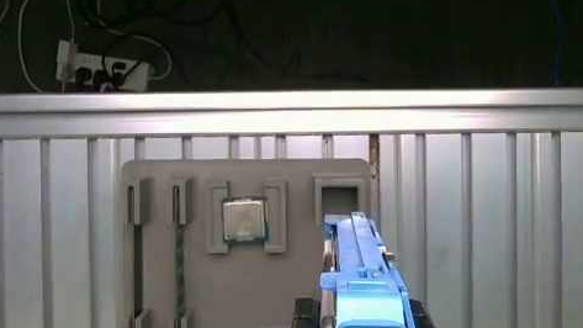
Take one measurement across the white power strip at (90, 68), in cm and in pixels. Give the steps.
Actual size: about 22.1 cm
Edges: (57, 60), (146, 83)
Size in pixels = sqrt((146 - 57)^2 + (83 - 60)^2) = 92 px
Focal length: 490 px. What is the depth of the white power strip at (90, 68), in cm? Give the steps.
Distance from the camera = focal length * actual size / size in pixels = 490 * 22.1 / 92 = 117.7 cm
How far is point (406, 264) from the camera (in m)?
0.42
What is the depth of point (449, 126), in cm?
41.8
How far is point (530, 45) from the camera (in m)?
1.27
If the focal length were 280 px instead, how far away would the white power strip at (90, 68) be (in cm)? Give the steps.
Distance from the camera = focal length * actual size / size in pixels = 280 * 22.1 / 92 = 67.3 cm
